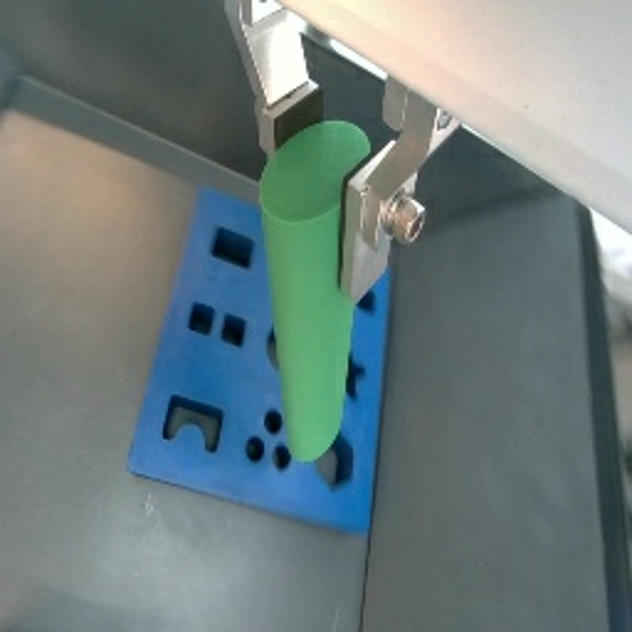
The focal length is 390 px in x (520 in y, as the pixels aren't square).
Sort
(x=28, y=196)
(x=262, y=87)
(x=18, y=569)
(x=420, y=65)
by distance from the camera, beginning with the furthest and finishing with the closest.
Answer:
(x=28, y=196)
(x=18, y=569)
(x=262, y=87)
(x=420, y=65)

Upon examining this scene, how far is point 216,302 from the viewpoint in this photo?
1.281 feet

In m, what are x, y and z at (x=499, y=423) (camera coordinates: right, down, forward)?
(0.194, 0.082, 0.388)

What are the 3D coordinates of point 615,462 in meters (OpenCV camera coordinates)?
(0.266, 0.096, 0.330)

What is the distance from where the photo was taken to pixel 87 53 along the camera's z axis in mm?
417

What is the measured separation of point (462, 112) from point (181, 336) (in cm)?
33.9

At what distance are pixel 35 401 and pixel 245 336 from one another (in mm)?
205

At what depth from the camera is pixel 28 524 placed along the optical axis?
1.118 feet

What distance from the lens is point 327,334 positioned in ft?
0.511

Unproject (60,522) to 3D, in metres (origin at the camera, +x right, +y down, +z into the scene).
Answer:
(-0.227, 0.141, 0.348)

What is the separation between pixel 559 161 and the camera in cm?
6.5

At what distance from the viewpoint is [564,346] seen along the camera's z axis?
0.380m

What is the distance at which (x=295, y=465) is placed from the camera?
14.67 inches

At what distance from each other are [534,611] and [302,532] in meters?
0.216

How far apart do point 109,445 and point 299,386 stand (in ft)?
0.923

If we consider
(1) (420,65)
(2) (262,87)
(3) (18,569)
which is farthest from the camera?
(3) (18,569)

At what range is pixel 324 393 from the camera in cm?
18.7

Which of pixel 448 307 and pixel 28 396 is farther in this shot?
pixel 448 307

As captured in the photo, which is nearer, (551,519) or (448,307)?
(551,519)

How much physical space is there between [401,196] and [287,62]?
0.174 ft

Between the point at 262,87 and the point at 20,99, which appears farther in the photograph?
the point at 20,99

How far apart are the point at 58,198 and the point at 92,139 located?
0.069m

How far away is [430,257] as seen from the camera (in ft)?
1.635
